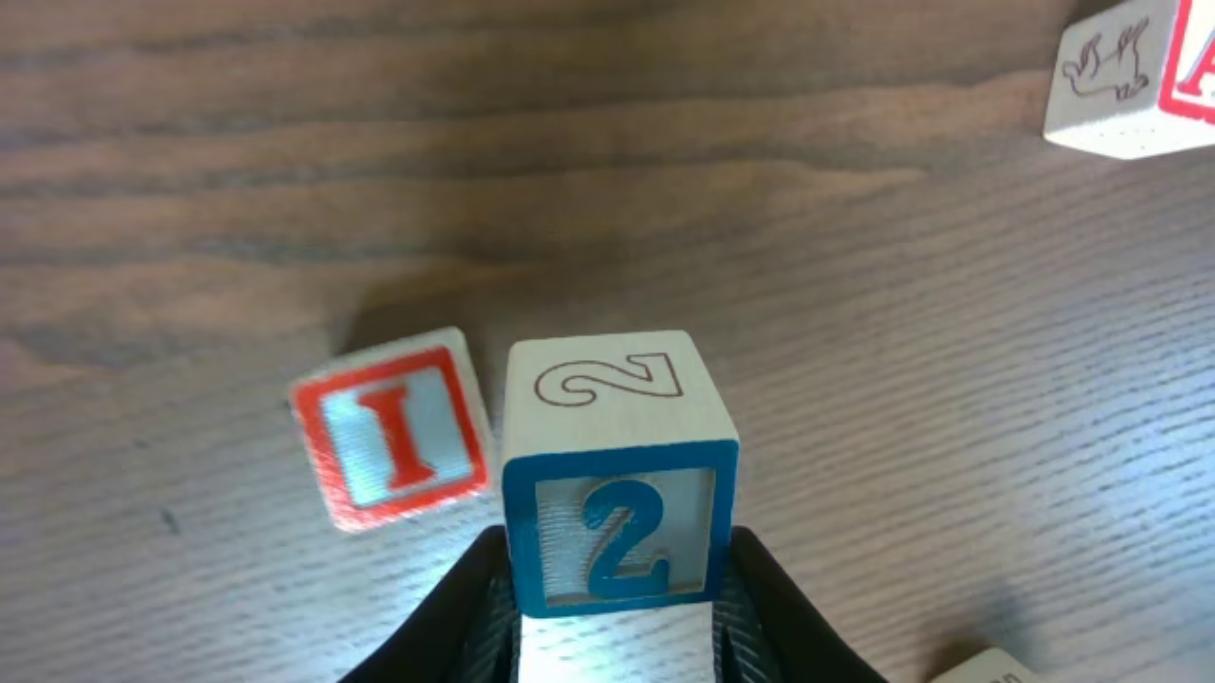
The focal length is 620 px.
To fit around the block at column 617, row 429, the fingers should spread 2.9 cm.
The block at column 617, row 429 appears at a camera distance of 7.8 cm.
